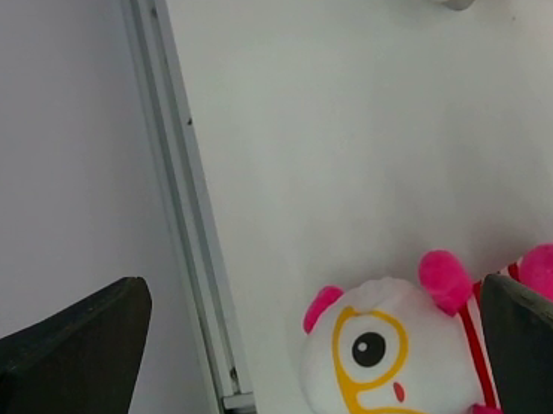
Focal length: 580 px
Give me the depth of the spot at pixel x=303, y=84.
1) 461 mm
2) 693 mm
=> 1
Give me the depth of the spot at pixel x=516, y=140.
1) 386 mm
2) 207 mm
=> 1
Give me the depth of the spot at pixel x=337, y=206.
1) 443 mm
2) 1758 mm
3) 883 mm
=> 1
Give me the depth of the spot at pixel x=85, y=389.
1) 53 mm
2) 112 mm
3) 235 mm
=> 2
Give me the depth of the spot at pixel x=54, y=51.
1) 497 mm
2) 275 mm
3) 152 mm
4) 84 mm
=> 1
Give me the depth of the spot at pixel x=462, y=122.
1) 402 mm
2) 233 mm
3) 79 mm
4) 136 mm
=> 1
